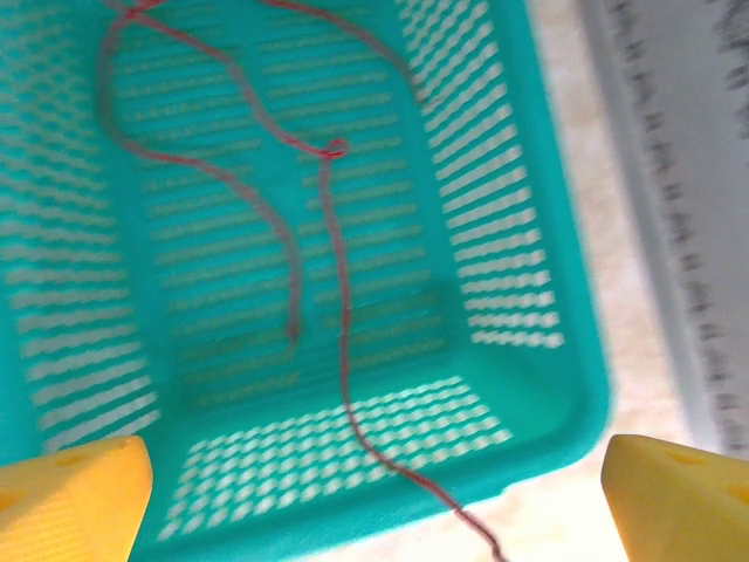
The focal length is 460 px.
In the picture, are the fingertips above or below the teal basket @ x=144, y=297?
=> Below
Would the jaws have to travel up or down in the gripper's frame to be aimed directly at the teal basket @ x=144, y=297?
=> Down
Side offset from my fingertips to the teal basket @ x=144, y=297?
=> 13.9 centimeters left
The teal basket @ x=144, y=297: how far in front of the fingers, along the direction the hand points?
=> Approx. 17.7 centimeters
